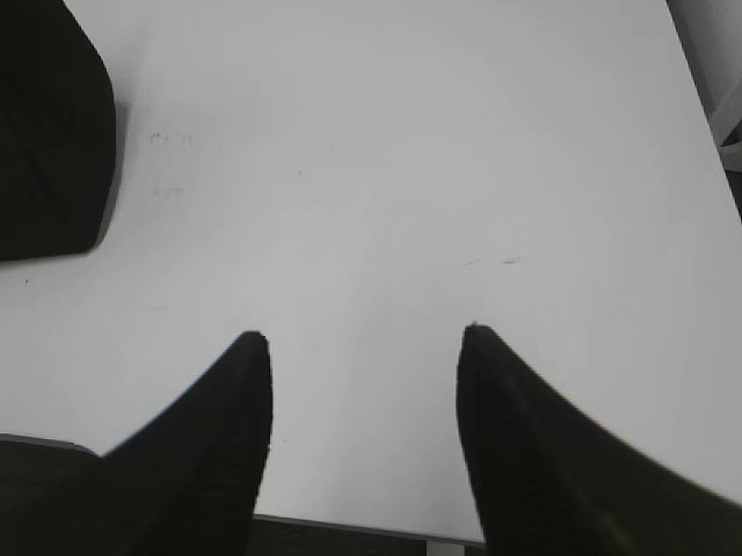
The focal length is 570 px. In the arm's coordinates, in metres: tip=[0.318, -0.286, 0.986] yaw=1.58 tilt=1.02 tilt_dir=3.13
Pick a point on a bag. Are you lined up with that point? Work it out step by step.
Bag: at (46, 129)
Spot straight below the gripper: (347, 538)
Error right in the picture ~ -0.168 m
Error up in the picture ~ 0.193 m
Picture right, in the arm's axes = (cos(yaw), sin(yaw)) = (cos(1.58), sin(1.58)) = (-0.009, 1.000)
Picture up, in the arm's axes = (-sin(yaw), cos(yaw)) = (-1.000, -0.009)
Move = error right * picture right + error up * picture up = -0.168 * (-0.009, 1.000) + 0.193 * (-1.000, -0.009) = (-0.191, -0.170) m
Goal = tip + move = (0.318, -0.286) + (-0.191, -0.170) = (0.127, -0.456) m
Length of the move = sqrt((-0.191)**2 + (-0.170)**2) = 0.256 m
Lined up (within 0.02 m)? 0.256 >= 0.02, so no
